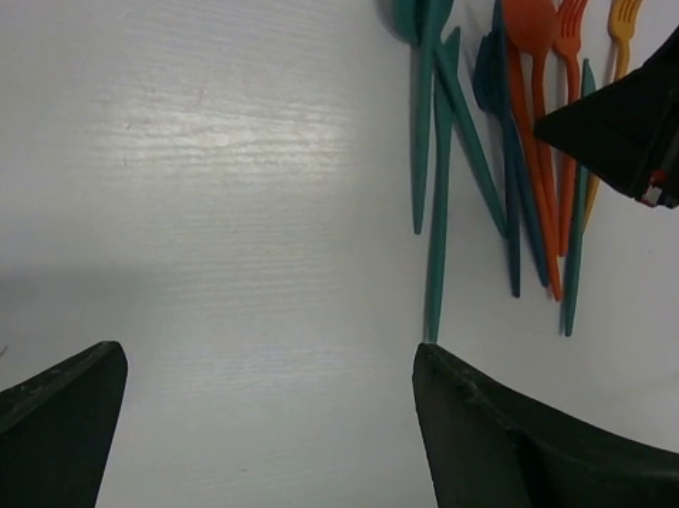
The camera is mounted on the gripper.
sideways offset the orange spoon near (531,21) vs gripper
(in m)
0.149 to the right
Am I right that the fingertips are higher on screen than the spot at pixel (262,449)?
yes
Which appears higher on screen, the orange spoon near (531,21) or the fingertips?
the orange spoon near (531,21)
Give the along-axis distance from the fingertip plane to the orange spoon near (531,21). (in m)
0.244
